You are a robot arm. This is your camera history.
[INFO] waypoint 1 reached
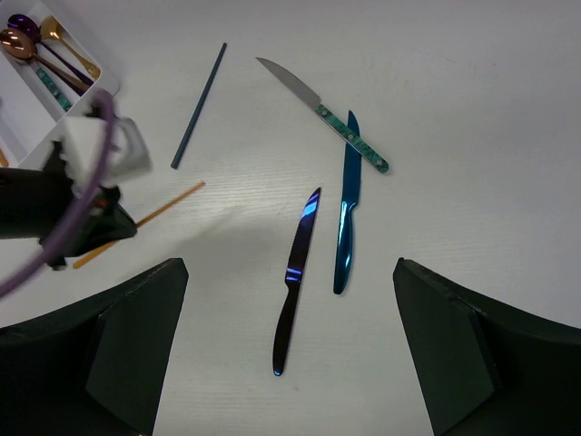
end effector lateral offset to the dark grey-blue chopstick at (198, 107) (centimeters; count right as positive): -12.2
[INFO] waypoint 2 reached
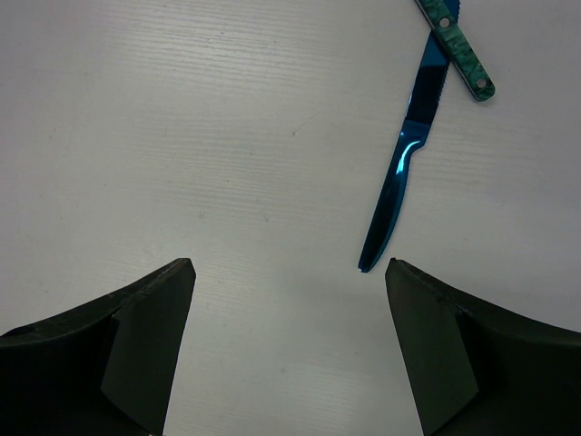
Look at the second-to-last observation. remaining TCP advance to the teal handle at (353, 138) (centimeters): 25.4
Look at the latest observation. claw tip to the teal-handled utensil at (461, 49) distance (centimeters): 19.1
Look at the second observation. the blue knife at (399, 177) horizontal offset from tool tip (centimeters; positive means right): 8.0
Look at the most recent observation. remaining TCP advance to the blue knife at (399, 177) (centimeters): 10.8
